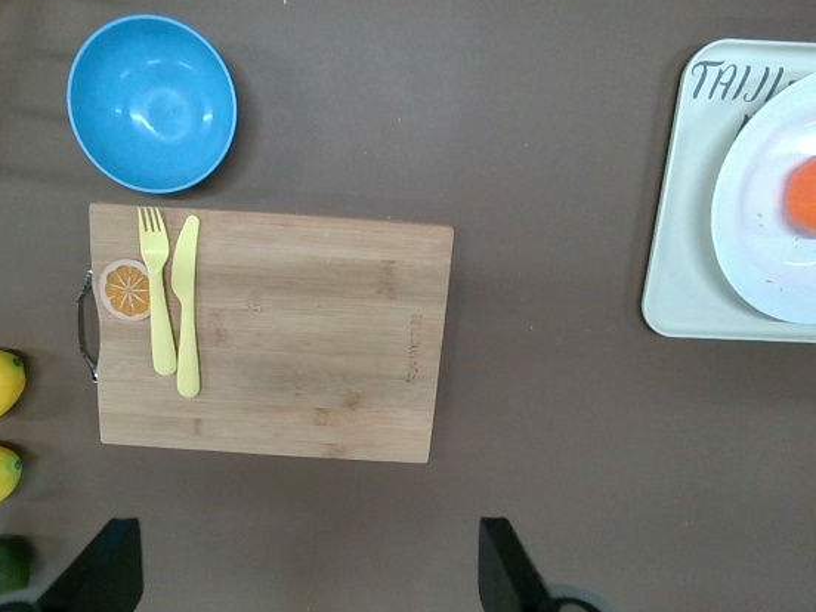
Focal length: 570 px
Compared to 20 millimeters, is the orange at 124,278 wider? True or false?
true
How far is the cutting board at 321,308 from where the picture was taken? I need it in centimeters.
53.3 centimeters.
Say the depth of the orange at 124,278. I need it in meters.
The camera is 0.521 meters from the orange at 124,278.
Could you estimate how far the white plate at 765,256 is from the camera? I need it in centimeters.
It's about 53.6 centimeters away.
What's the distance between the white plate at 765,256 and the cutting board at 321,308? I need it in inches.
Approximately 16.6 inches.
